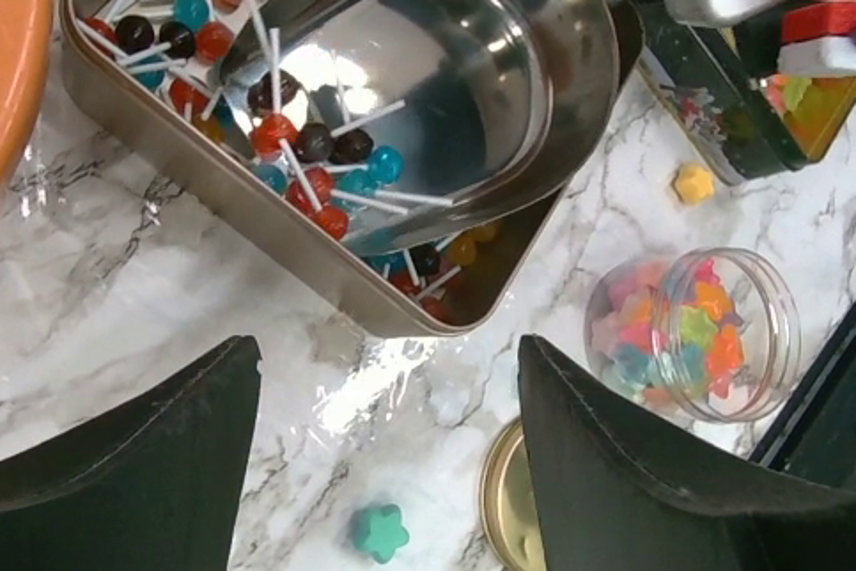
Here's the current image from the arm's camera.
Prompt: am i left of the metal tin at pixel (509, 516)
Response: yep

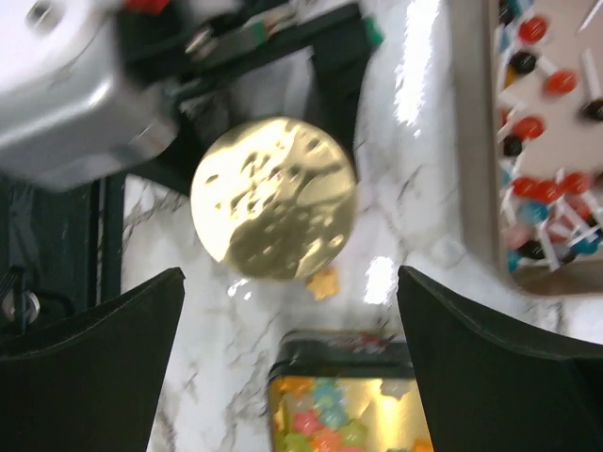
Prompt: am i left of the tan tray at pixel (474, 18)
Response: yep

